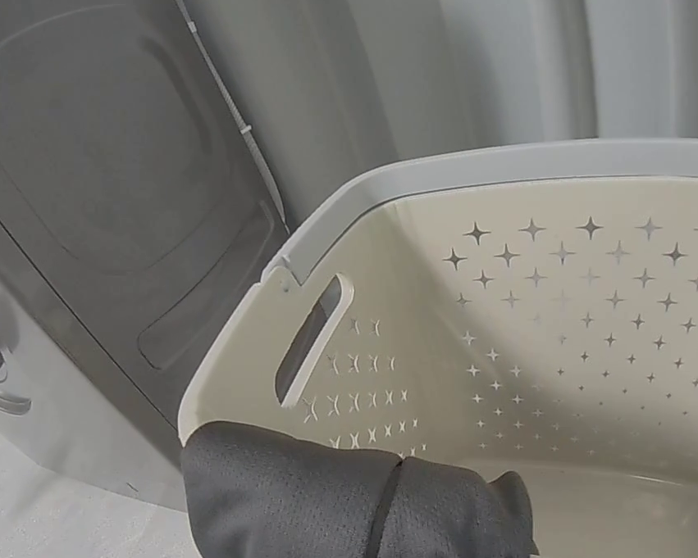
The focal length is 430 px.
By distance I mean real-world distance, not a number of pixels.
> How far is pixel (479, 98) from pixel (65, 63)?
About 23.3 inches
> What's the distance from my viewpoint to pixel (63, 310)?
About 12.6 inches
> Which is farther away in this picture, pixel (532, 302) or pixel (197, 237)?
Pixel (197, 237)
> Tell me how far it is between pixel (645, 412) and pixel (197, 237).
About 19.8 inches
> Say whether pixel (359, 381) is located less than 7 inches from the camera that shot this. Answer yes or no.
No
> Now determine: pixel (479, 98) or pixel (645, 412), which is farther from the camera?
Pixel (479, 98)
> Can you tell how far pixel (65, 63) is from the camera?
About 13.8 inches
> Using depth, how far is pixel (359, 381) from pixel (63, 310)?
About 10.1 inches
